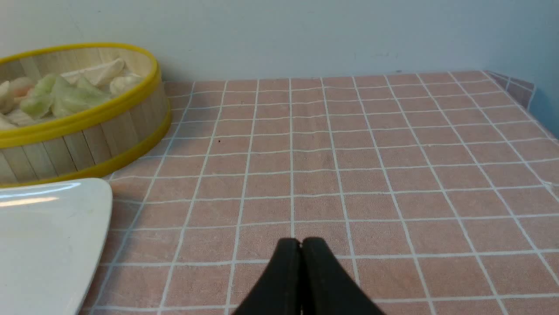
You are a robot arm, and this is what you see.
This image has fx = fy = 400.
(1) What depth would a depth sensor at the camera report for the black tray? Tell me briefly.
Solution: I can't find the black tray in this picture.
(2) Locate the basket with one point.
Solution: column 87, row 136
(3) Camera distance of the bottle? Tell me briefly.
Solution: This image doesn't seem to have a bottle in it.
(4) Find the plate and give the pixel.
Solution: column 48, row 236
